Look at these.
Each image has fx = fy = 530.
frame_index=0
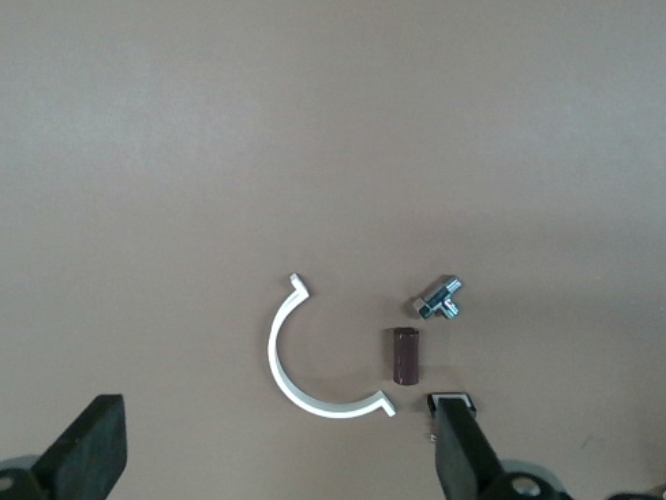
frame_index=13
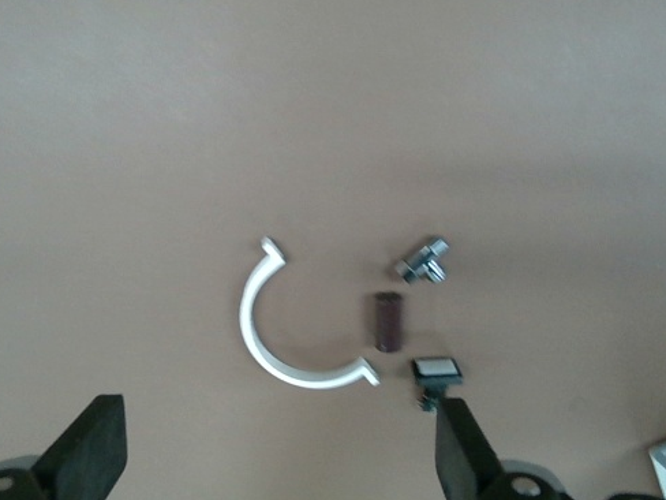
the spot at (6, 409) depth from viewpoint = 59.3 centimeters.
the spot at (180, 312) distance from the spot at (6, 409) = 23.5 centimeters.
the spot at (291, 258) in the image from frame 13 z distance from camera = 57.2 centimeters.
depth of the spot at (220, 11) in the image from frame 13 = 50.4 centimeters.
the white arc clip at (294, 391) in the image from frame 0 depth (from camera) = 62.2 centimeters.
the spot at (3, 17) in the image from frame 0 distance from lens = 55.7 centimeters.
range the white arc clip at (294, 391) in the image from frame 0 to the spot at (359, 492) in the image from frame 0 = 15.8 centimeters.
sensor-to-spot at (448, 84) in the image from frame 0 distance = 59.0 centimeters.
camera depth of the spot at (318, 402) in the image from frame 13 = 61.7 centimeters.
